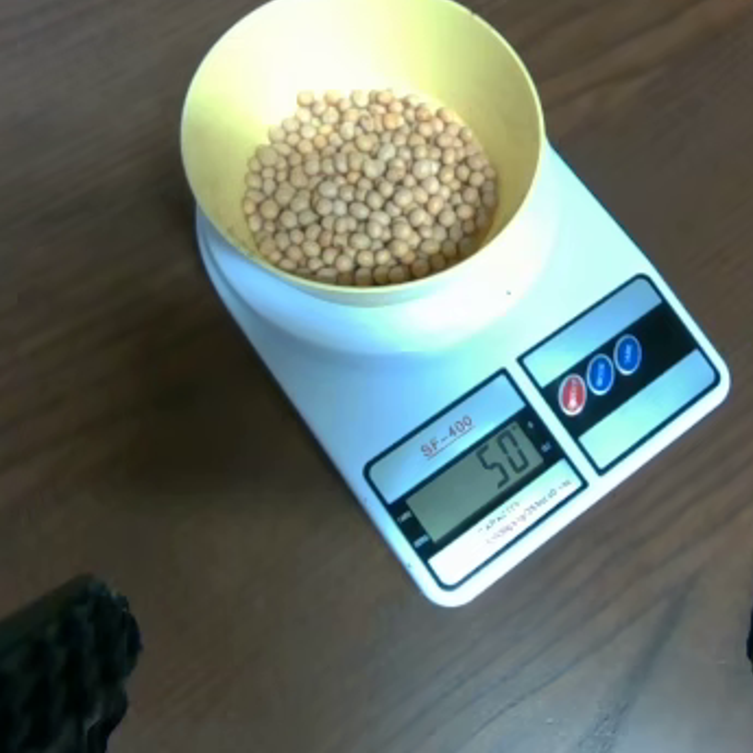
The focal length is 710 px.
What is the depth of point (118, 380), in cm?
28.4
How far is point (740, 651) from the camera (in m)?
0.267
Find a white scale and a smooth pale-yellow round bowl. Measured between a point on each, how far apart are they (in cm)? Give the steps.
White scale: pixel (487, 415), depth ≈ 27.0 cm
Smooth pale-yellow round bowl: pixel (345, 36), depth ≈ 26.4 cm
Offset in the image plane ≈ 15.2 cm
Depth offset = 27.0 − 26.4 = 0.6 cm
Distance = √(offset in the image plane² + depth offset²) = √(15.2² + 0.6²) = 15.2 cm
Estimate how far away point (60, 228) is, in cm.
30.3
